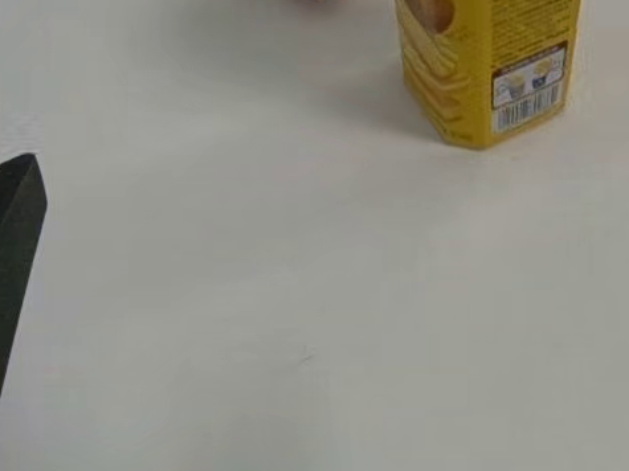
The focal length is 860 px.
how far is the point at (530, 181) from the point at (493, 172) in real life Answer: Around 16 mm
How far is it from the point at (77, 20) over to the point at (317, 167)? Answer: Around 166 mm
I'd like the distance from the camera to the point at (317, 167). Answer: Around 376 mm
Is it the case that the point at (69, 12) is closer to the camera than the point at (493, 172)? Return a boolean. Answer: False
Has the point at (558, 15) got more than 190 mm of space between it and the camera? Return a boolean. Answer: True
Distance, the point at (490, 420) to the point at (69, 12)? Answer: Around 302 mm
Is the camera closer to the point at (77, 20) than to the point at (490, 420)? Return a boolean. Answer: False
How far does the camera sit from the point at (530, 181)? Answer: Around 355 mm
